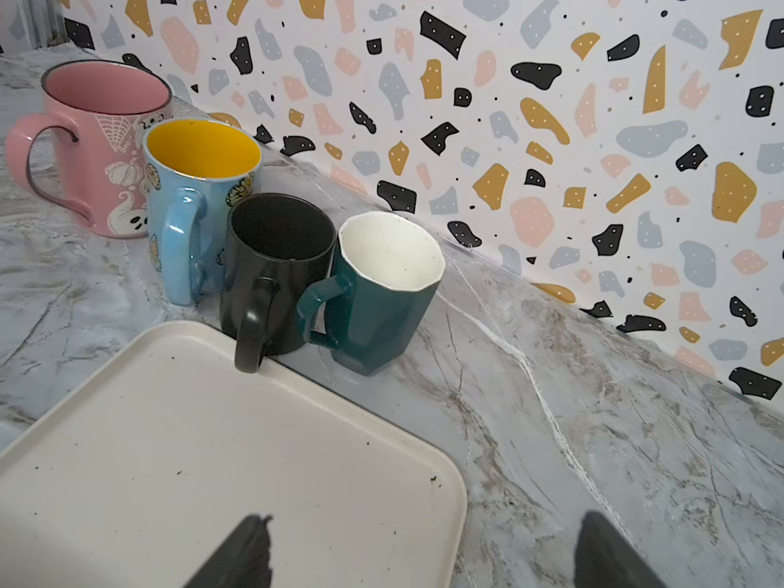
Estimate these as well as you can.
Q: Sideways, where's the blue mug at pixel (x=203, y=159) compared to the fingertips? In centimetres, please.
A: 18.4 centimeters left.
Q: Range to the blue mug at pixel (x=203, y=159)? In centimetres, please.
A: It's about 39.5 centimeters away.
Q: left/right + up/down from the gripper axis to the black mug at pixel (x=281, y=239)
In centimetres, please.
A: You'd move 11.6 centimeters left and 6.4 centimeters down.
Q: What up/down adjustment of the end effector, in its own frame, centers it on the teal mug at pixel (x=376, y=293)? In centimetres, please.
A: Move the gripper 6.8 centimeters down.
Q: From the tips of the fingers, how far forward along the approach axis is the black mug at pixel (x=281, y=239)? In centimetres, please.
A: Approximately 30.1 centimeters.
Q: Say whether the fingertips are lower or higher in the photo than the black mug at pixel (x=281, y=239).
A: The fingertips are lower in the photo.
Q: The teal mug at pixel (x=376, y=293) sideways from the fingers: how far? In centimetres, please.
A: My estimate is 2.9 centimeters left.
